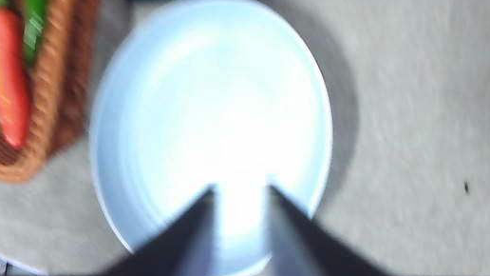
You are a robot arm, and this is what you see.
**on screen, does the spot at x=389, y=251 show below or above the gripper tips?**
Below

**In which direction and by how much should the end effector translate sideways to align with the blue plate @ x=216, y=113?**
Left by 19 millimetres

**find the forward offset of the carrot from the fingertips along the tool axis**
272 millimetres

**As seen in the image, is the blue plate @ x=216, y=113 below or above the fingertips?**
Above

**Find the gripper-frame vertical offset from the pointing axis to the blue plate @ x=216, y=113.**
Down by 45 millimetres

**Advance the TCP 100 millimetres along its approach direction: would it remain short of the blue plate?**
Yes

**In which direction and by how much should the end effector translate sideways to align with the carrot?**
Left by 218 millimetres

